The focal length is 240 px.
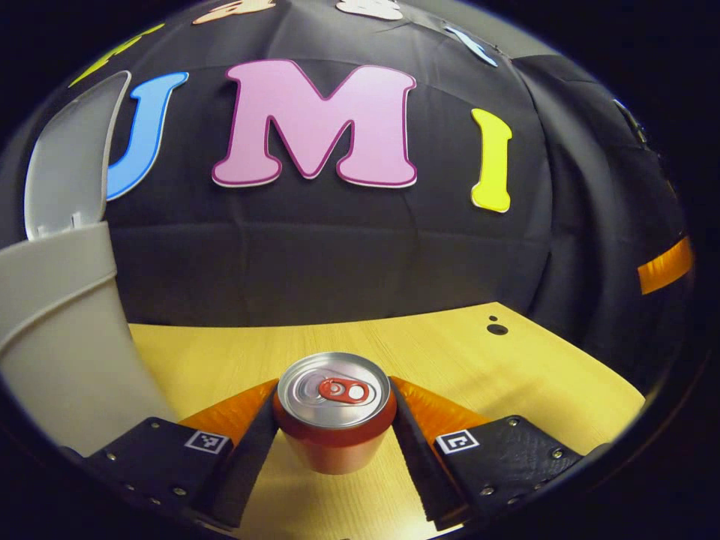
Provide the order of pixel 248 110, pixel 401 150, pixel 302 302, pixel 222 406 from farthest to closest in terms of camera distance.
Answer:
pixel 302 302, pixel 401 150, pixel 248 110, pixel 222 406

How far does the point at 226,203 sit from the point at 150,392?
40.4cm

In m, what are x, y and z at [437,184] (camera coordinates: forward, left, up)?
(0.447, -0.162, 0.198)

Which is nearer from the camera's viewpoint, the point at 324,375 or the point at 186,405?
the point at 324,375

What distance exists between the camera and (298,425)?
3.74 inches

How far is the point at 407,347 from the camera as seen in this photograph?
18.60 inches

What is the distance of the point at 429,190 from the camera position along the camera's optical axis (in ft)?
1.482

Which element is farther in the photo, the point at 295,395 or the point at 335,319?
the point at 335,319

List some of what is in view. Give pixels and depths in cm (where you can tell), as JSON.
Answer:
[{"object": "pop can", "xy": [334, 413], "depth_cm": 9.9}, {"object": "lid", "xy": [67, 169]}, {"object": "bin", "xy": [56, 337]}]

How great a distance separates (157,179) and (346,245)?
401 mm

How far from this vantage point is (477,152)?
439 millimetres

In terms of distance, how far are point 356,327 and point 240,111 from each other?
0.564 metres

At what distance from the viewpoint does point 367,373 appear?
0.122 metres

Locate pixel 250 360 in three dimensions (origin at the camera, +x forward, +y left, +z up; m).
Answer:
(0.383, 0.201, -0.192)

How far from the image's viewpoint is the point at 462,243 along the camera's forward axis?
537 millimetres

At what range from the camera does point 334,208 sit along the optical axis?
0.425 m

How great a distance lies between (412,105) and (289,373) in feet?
1.707

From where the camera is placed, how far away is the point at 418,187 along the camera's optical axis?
0.447 m
